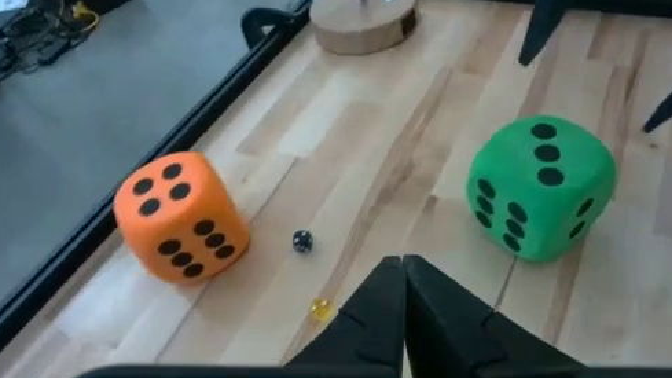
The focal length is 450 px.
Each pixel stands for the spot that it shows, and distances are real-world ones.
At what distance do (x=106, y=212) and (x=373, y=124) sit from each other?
10.99 inches

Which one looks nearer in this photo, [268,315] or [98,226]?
[268,315]

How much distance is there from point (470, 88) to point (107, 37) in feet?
9.19

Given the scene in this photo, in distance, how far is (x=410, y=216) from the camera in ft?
1.27

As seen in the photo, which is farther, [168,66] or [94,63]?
[94,63]

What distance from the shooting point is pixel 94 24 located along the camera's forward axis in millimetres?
2833

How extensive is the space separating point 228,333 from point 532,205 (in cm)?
24.7

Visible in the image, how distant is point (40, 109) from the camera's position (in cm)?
236.8

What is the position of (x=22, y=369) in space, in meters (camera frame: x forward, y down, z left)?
(0.374, 0.147, 0.255)

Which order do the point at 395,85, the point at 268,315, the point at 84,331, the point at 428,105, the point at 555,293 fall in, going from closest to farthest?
1. the point at 555,293
2. the point at 268,315
3. the point at 84,331
4. the point at 428,105
5. the point at 395,85

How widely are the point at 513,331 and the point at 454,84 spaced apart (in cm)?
45.0

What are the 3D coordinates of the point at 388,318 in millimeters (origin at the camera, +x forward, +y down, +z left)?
(72, 21, -9)

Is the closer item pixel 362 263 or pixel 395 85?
pixel 362 263

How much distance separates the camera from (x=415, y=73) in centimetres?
50.9

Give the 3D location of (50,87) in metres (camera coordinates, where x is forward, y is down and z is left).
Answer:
(2.489, -0.549, 1.541)

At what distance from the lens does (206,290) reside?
0.38 m

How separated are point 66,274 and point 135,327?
10.2cm

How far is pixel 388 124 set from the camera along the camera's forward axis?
1.527ft

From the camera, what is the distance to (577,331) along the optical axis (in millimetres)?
296

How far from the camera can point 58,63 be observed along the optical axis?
2637 mm

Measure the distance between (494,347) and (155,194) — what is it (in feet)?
1.09

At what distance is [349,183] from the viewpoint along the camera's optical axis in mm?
425

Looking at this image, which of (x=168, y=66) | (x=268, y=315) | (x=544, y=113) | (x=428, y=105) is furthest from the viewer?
(x=168, y=66)
